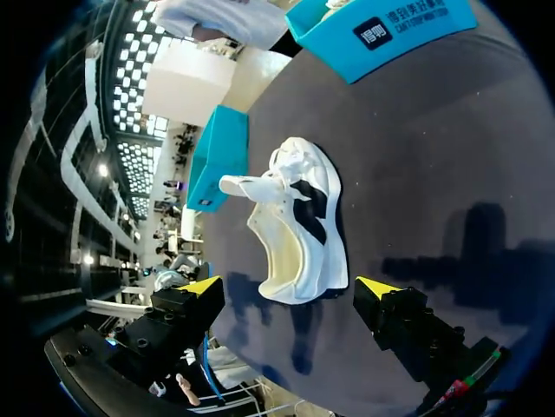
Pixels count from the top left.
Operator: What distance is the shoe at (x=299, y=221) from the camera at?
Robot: approximately 9 inches
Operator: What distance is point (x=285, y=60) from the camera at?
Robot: approximately 87 inches
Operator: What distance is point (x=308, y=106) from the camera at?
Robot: approximately 15 inches
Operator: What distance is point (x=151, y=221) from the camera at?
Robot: approximately 221 inches
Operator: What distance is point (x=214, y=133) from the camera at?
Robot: approximately 21 inches
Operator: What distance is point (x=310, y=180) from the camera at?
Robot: approximately 11 inches
